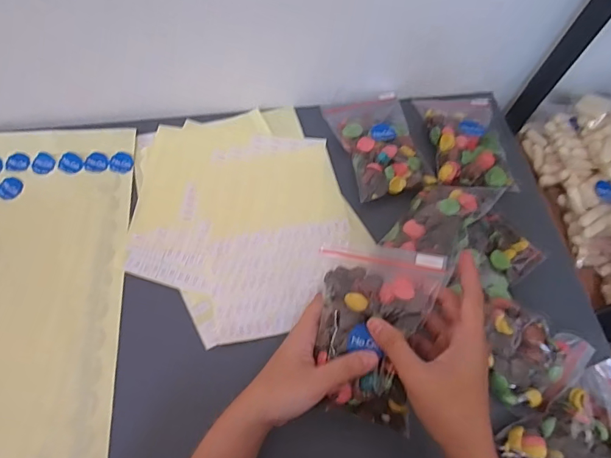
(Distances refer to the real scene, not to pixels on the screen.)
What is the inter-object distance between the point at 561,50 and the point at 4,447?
2.225 feet

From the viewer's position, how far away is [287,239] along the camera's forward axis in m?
0.463

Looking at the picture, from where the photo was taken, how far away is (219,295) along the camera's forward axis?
432 millimetres

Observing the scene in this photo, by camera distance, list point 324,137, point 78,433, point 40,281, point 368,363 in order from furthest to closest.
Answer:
point 324,137 > point 40,281 > point 78,433 > point 368,363

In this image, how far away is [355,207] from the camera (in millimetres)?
487

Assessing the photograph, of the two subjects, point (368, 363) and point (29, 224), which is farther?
point (29, 224)

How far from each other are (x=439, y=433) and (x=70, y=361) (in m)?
0.331

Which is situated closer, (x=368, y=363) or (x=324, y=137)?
(x=368, y=363)

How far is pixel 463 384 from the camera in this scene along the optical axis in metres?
0.297

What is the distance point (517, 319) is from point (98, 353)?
1.296 ft

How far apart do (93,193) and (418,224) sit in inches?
14.18

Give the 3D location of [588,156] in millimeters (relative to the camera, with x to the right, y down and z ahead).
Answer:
(314, -81, 505)

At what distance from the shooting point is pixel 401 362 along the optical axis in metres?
0.307

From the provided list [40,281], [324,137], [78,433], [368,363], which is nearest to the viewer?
[368,363]

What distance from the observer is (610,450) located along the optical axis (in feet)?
1.233

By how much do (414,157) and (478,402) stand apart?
0.918 ft

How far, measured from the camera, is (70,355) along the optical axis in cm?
39.5

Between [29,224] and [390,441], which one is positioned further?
[29,224]

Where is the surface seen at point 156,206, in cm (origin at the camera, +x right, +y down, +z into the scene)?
(-17.0, -2.6, 47.1)

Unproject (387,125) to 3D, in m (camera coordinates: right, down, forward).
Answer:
(0.094, -0.121, 0.507)

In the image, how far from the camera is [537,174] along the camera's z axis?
555 millimetres

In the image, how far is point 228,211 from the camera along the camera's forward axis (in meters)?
0.467

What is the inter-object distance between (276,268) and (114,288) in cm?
17.1
